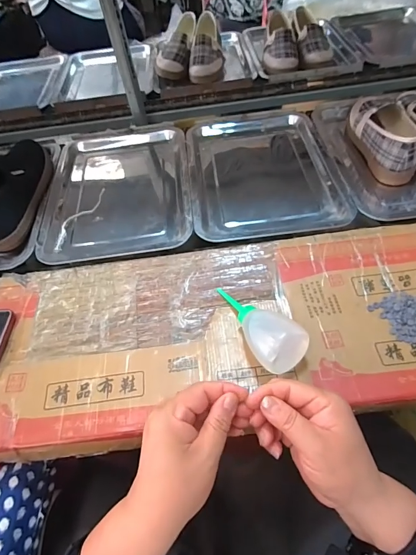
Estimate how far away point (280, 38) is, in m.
0.875
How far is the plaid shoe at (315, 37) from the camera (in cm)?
92.3
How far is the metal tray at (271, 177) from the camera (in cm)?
65.9
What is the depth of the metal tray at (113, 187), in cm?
66.1
